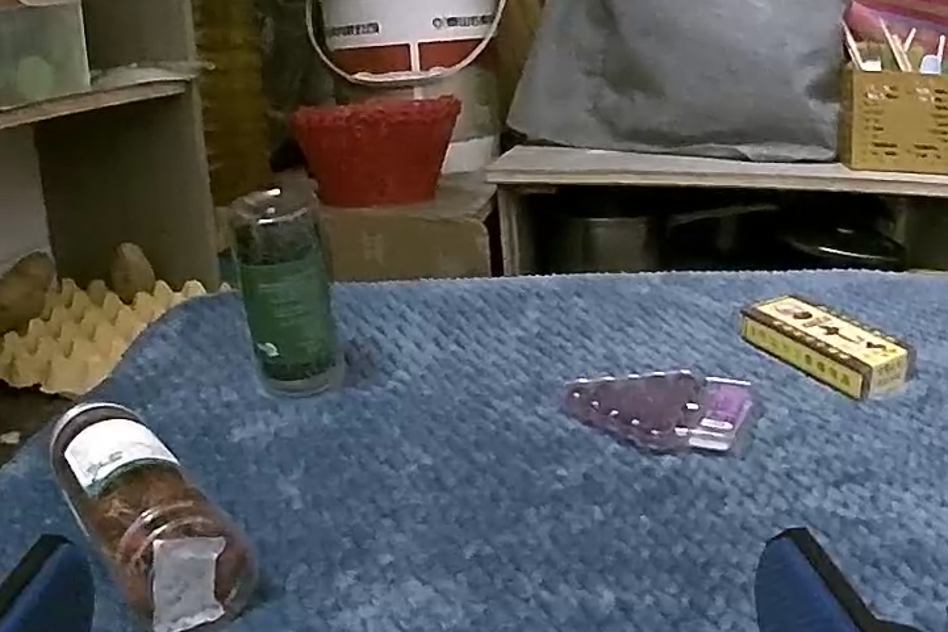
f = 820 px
Operator: Would a finger opening of 2 centimeters be wide enough for the dark green bottle?
Robot: nope
Operator: Relative to the dark green bottle, is the yellow box at column 825, row 344 on the left or the right in the image?
Robot: right
Operator: quick one: does the purple plastic packet move right or left to get to the yellow box at column 825, row 344?
Robot: right
Operator: To get the purple plastic packet to the dark green bottle, which way does it have to go in the frame: down or up?
Robot: up
